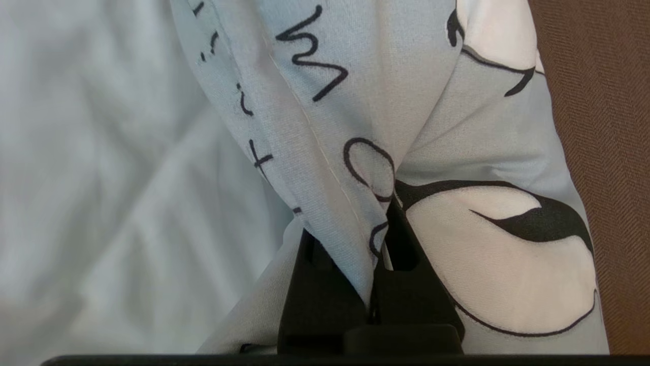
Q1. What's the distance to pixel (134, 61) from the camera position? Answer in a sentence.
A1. Looking through the camera, pixel (134, 61) is about 21.8 centimetres away.

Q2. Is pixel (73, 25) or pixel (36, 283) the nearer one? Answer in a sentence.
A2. Comparing how far pixel (73, 25) and pixel (36, 283) are from the camera, the nearer is pixel (36, 283).

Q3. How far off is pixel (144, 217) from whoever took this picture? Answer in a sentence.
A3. Pixel (144, 217) is at a depth of 19.6 centimetres.

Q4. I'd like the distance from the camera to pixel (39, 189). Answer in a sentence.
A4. Relative to the camera, pixel (39, 189) sits at a depth of 16.0 centimetres.

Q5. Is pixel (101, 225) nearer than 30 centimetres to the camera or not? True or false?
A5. True.

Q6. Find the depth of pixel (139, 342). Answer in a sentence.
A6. The depth of pixel (139, 342) is 17.5 centimetres.

